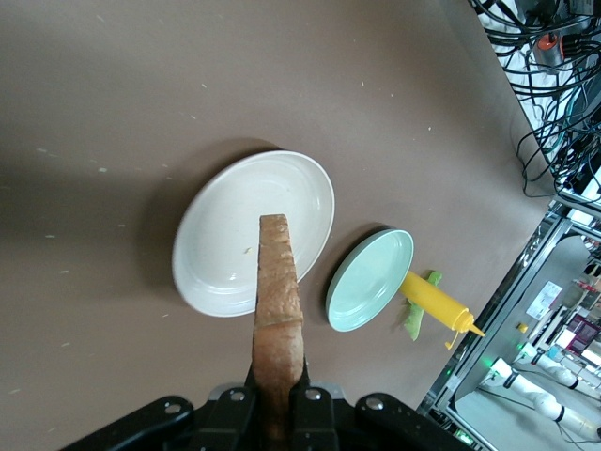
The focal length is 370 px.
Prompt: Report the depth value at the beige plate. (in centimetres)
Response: I'd estimate 37.2 cm.

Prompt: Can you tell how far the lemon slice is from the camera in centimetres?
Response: I don't see the lemon slice anywhere in the frame.

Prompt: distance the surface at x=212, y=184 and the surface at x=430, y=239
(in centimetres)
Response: Just about 53.9 cm.

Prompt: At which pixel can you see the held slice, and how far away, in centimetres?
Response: x=279, y=319, 12.9 cm

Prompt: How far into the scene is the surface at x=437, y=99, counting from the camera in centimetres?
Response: 51.0 cm.

